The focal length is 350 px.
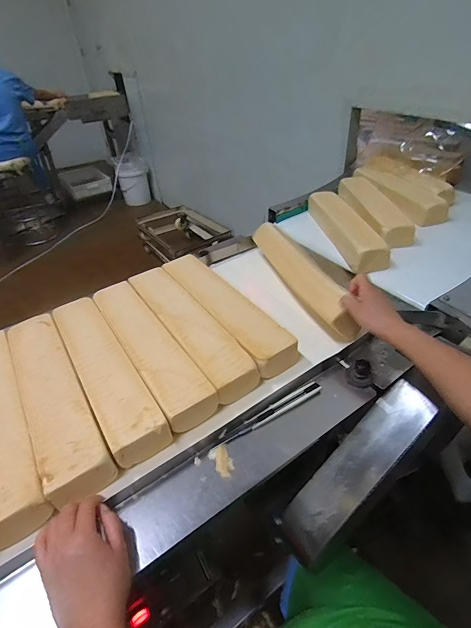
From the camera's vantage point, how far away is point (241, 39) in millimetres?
1629

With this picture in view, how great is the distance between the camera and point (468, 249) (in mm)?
904

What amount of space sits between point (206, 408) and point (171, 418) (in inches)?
2.13

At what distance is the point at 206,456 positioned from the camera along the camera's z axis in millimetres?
466

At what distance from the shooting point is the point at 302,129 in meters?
1.570

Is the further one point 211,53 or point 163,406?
point 211,53

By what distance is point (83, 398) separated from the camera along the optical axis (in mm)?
497

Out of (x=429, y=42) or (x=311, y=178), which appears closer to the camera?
(x=429, y=42)

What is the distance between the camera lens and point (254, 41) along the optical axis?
157.1 centimetres

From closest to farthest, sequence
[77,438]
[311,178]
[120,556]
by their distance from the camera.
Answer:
[120,556]
[77,438]
[311,178]

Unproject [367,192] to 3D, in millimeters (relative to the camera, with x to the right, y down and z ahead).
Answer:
(369, -341, 974)

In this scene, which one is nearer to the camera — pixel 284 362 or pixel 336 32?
pixel 284 362

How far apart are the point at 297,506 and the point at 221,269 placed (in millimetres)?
533

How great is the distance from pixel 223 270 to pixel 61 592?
658 millimetres

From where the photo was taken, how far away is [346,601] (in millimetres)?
528

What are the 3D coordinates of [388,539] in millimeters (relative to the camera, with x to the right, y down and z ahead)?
(489, 721, 1110)

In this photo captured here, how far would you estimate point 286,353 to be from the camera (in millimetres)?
600

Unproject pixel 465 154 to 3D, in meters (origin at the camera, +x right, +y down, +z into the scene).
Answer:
(0.830, -0.578, 1.255)

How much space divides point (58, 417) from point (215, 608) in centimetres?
92.5

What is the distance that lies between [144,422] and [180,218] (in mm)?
2503

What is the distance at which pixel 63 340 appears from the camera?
23.52 inches

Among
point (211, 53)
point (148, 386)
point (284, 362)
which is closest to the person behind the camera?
point (148, 386)

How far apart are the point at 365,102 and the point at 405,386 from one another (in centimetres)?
113.6
